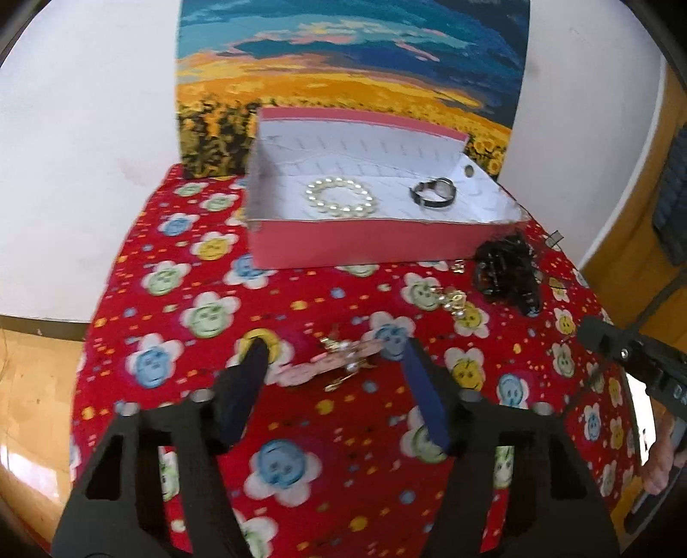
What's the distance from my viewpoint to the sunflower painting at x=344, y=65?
Approximately 245 millimeters

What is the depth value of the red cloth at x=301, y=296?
Approximately 193 millimeters

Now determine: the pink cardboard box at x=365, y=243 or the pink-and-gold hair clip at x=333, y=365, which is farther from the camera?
The pink cardboard box

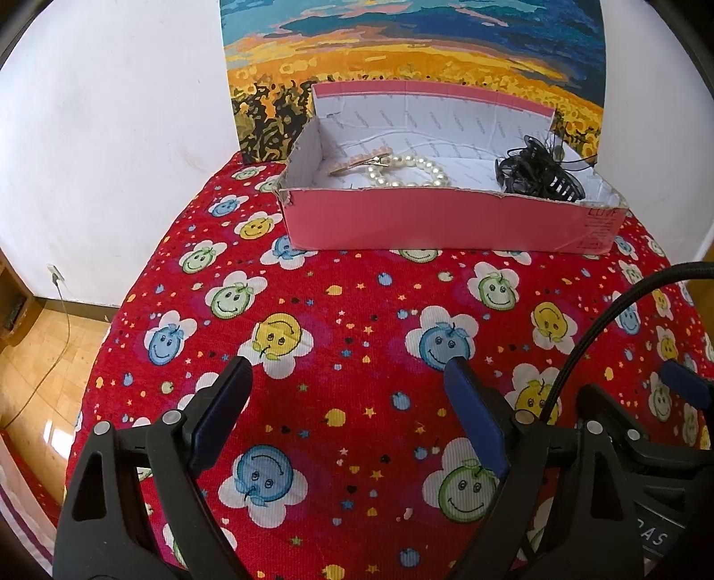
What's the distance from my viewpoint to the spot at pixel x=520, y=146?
Approximately 255 millimeters

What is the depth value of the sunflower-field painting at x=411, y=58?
Approximately 218 millimeters

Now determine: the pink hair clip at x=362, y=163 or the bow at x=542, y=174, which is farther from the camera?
The pink hair clip

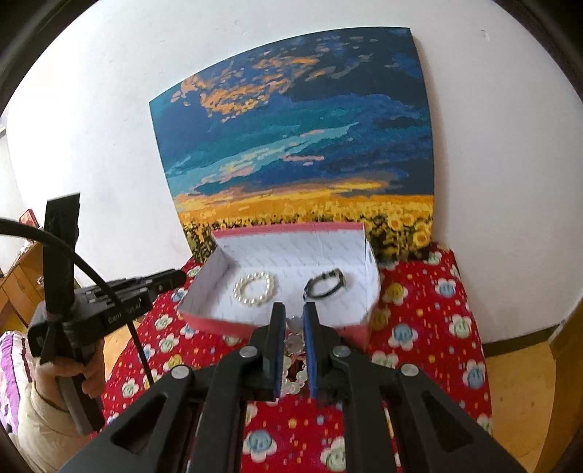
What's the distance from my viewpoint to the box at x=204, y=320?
Approximately 291 millimeters

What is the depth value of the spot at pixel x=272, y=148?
Approximately 326 millimeters

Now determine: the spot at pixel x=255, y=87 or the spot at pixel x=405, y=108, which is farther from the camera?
The spot at pixel x=255, y=87

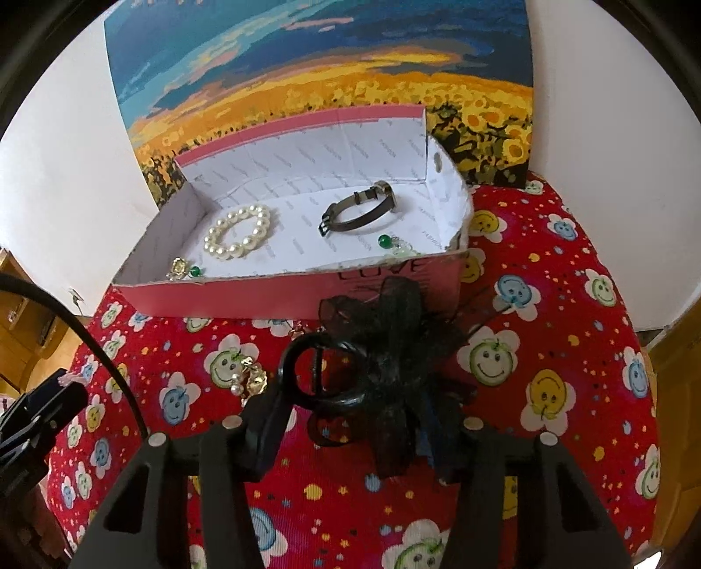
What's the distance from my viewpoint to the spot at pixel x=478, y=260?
Approximately 183 millimeters

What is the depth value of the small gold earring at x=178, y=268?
Approximately 230 millimeters

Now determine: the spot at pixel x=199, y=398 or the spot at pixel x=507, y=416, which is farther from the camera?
The spot at pixel x=199, y=398

